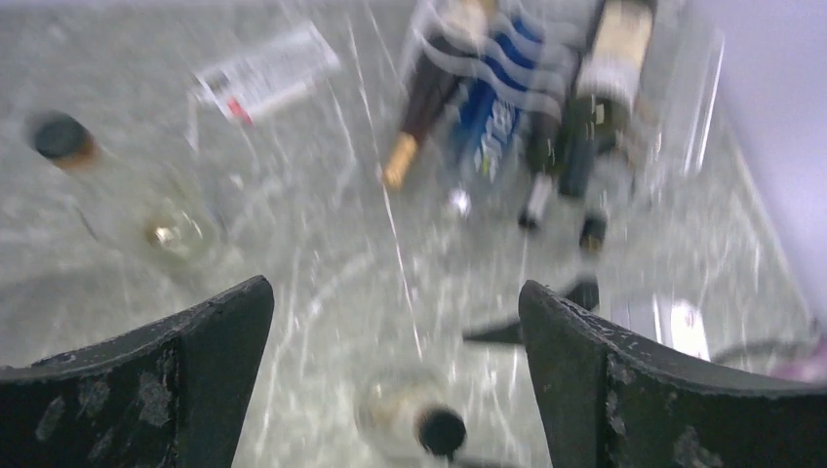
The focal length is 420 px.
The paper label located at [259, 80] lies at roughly 0.555 metres from the camera.
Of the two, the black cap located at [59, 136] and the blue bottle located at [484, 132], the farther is the blue bottle.
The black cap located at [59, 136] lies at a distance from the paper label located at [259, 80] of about 0.339 metres.
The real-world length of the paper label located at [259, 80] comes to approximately 0.177 metres.
